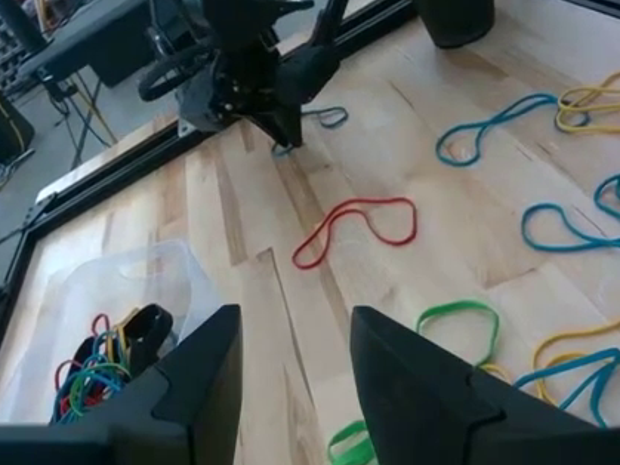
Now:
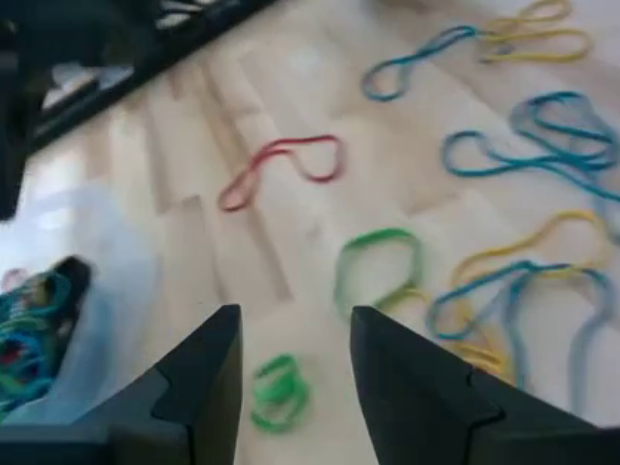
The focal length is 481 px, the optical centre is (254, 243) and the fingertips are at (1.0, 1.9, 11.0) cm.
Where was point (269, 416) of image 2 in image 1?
out of view
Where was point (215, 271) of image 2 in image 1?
[290, 327]
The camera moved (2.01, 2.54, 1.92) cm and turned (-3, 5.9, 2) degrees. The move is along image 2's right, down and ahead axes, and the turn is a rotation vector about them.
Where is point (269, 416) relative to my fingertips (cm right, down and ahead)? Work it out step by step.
Match in image 1: out of view, so can't triangulate
Estimated depth ~ 26.5 cm
Right of the camera = (x - centre x) * depth / focal length = (269 - 254) * 26.5 / 481 = 0.8 cm
Down from the camera = (y - centre y) * depth / focal length = (416 - 243) * 26.5 / 481 = 9.5 cm
From the fingertips = (right, down, depth) - fingertips = (0.8, 9.5, 26.5) - (1.0, 1.9, 11.0) = (-0.2, 7.6, 15.5) cm
Between the fingers? no
